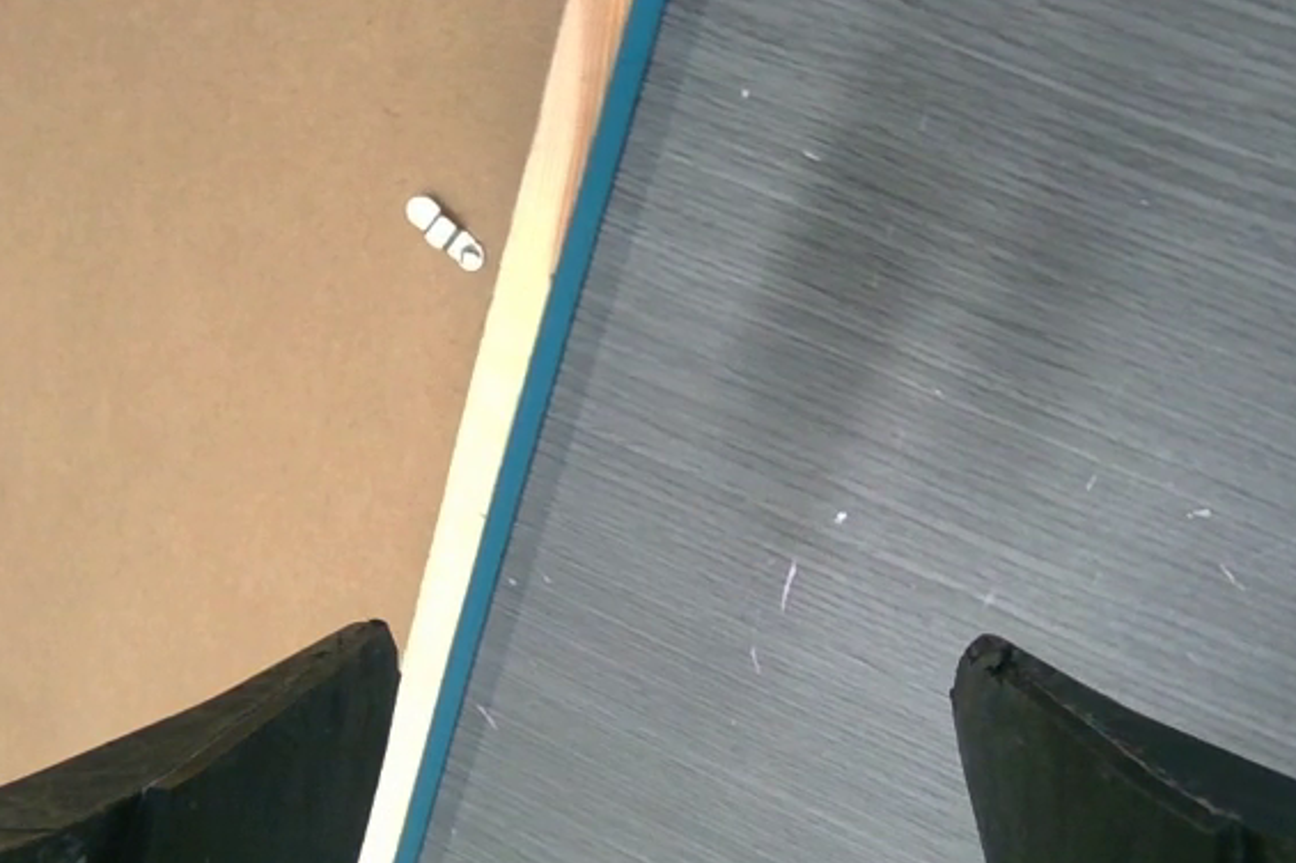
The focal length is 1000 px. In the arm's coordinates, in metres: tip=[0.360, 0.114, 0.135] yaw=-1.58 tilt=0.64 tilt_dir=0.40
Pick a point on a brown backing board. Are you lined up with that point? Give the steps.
Brown backing board: pixel (104, 347)
Going straight down, the gripper lands at: (810, 470)
Error right in the image ≈ -0.221 m
Error up in the image ≈ 0.027 m
Image right, in the arm's axes = (cos(yaw), sin(yaw)) = (cos(-1.58), sin(-1.58)) = (-0.009, -1.000)
Image up, in the arm's axes = (-sin(yaw), cos(yaw)) = (1.000, -0.009)
Move = error right · image right + error up · image up = -0.221 · (-0.009, -1.000) + 0.027 · (1.000, -0.009) = (0.029, 0.221) m
New position = tip + move = (0.360, 0.114) + (0.029, 0.221) = (0.389, 0.335) m
Distance to move = √(0.029² + 0.221²) = 0.223 m
Lined up (within 0.02 m)? 0.223 ≥ 0.02, so no
